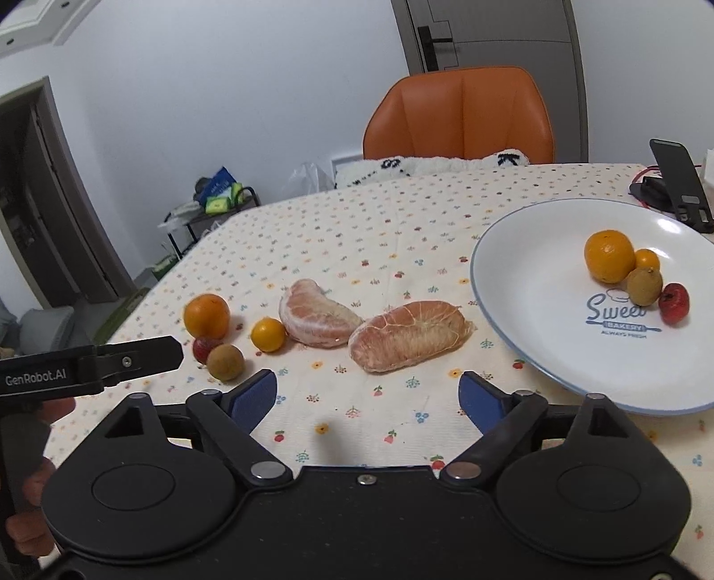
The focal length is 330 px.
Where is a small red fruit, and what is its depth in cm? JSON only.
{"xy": [201, 347], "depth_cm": 22.3}
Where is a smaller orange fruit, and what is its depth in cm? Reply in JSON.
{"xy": [268, 331], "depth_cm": 22.5}
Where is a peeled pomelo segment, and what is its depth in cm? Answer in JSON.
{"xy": [313, 319], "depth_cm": 22.3}
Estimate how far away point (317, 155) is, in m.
1.653
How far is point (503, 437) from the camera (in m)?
0.067
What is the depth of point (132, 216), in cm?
205.6
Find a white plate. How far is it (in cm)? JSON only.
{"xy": [536, 292], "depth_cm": 20.5}
